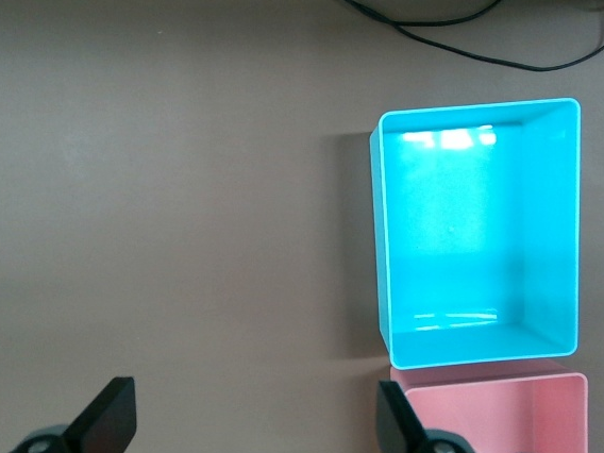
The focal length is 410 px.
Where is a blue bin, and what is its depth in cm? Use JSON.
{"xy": [476, 182], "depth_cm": 59.0}
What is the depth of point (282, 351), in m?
0.619
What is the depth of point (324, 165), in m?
0.583
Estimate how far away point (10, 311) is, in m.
0.607
